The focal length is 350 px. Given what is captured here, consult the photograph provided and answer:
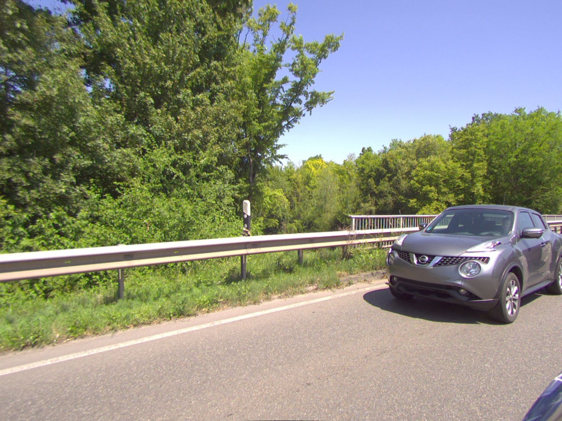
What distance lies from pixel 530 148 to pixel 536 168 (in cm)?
243

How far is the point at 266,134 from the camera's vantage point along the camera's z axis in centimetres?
1618

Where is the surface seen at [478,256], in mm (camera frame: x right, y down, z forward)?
(2596, 587, 4548)

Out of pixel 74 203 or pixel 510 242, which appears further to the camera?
pixel 74 203

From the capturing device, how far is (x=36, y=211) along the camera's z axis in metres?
6.28

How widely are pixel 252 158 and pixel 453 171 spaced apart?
105 ft

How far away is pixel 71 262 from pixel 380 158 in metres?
54.8

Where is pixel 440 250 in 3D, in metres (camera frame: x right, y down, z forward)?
(2.23, 0.54, 4.86)

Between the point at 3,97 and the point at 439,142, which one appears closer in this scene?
the point at 3,97

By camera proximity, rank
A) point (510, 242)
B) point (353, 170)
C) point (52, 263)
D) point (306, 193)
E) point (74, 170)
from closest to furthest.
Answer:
point (52, 263) → point (510, 242) → point (74, 170) → point (306, 193) → point (353, 170)

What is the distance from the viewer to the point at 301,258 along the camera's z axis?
6945mm

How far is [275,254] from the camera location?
6.57 meters

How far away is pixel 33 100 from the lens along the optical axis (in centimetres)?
601

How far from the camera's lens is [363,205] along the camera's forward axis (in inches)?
1876

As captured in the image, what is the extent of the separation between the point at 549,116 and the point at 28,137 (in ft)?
195

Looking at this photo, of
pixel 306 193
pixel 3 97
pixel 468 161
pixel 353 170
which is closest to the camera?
pixel 3 97

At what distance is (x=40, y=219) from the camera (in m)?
5.92

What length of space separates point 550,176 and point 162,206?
169 feet

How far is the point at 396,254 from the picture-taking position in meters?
5.59

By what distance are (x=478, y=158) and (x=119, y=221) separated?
155 ft

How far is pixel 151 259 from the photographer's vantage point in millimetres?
4762

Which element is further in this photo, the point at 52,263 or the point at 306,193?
the point at 306,193

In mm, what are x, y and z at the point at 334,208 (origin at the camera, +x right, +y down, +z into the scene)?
(8047, -294, 52340)
